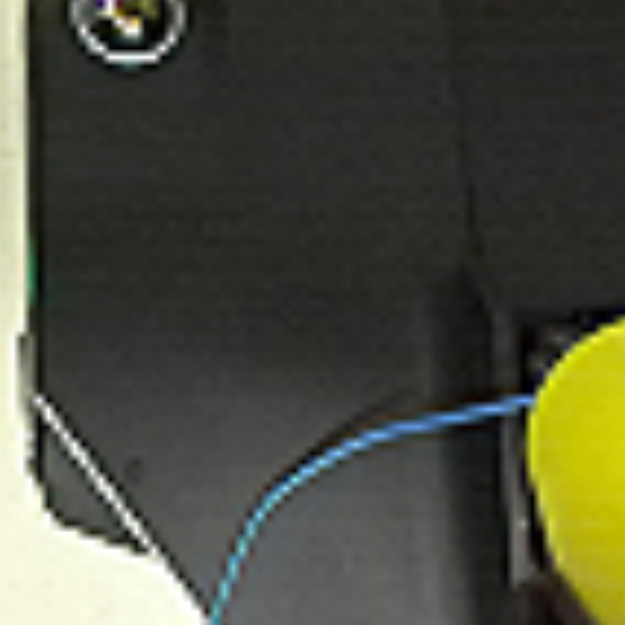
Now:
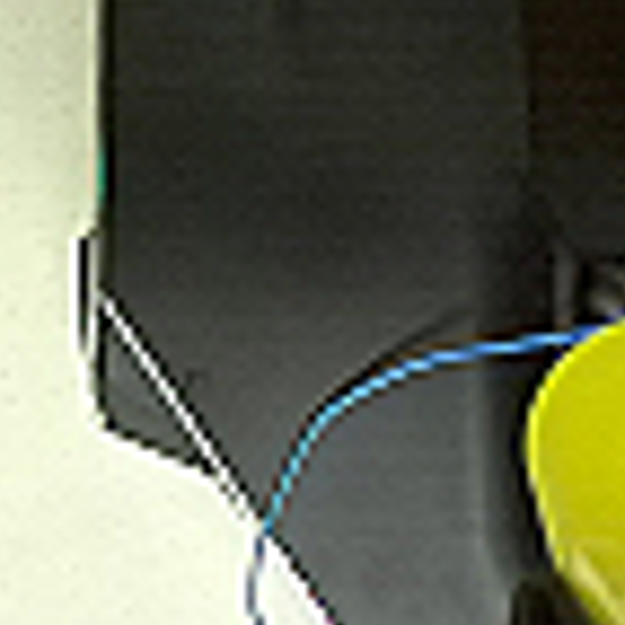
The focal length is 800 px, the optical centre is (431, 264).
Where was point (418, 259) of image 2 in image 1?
[358, 335]
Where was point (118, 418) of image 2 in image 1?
[69, 512]
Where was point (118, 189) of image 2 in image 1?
[49, 286]
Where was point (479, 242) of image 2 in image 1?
[420, 313]
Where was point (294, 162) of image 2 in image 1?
[229, 246]
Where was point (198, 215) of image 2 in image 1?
[132, 306]
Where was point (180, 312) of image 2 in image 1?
[117, 406]
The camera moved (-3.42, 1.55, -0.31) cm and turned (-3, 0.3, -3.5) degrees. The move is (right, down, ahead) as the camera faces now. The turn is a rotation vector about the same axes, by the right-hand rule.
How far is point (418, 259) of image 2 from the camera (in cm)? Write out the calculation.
In image 1: (358, 335)
Lens distortion: small
Without the rotation = (358, 335) rotated by (3, -0.3, 3.5) degrees = (351, 288)
Parallax in x = 351 - 418 = -67 px
Pixels from centre = 351 - 431 = -80 px
Depth = (focal length * move right - pixels from centre * move ahead) / parallax = (800 * (-3.42) - (-80) * (-0.31)) / (-67) = (-2736 - 24.8) / (-67) = -2760.8 / (-67) = 41.2 cm
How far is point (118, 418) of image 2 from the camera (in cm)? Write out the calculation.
In image 1: (69, 512)
Lens distortion: small
Without the rotation = (69, 512) rotated by (3, -0.3, 3.5) degrees = (56, 445)
Parallax in x = 56 - 118 = -62 px
Pixels from centre = 56 - 431 = -375 px
Depth = (focal length * move right - pixels from centre * move ahead) / parallax = (800 * (-3.42) - (-375) * (-0.31)) / (-62) = (-2736 - 116.25) / (-62) = -2852.25 / (-62) = 46.0 cm
